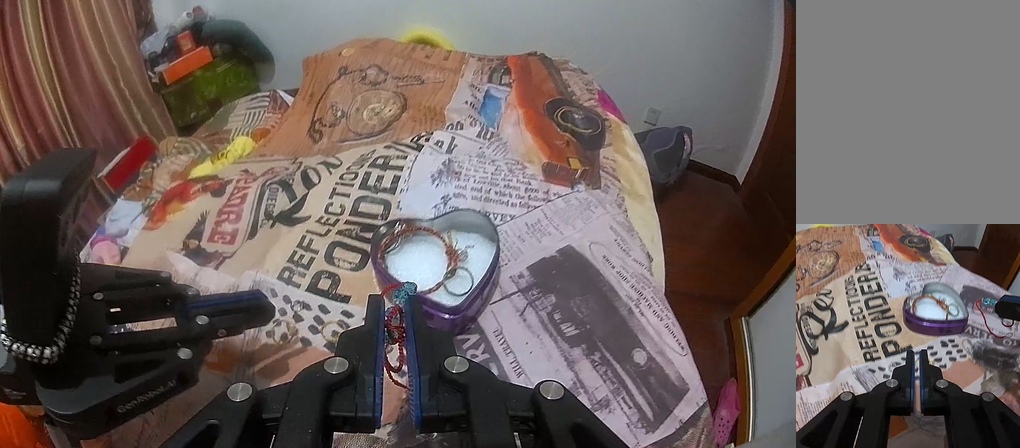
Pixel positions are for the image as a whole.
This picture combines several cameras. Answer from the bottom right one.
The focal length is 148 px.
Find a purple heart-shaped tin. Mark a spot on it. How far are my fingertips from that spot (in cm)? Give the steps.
Where the fingertips would meet: pixel (917, 355), depth ≈ 13.1 cm
Purple heart-shaped tin: pixel (936, 324), depth ≈ 20.2 cm
Forward = object depth - fingertip depth = 20.2 - 13.1 = 7.1 cm
Right of the fingertips ≈ 2.7 cm
Down from the fingertips ≈ -2.5 cm
Total distance = sqrt(forward^2 + right^2 + down^2) = sqrt(7.1^2 + 2.7^2 + (-2.5)^2) = 8.0 cm
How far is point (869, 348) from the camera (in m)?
0.187
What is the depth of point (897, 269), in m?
0.309
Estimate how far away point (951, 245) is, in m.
1.436
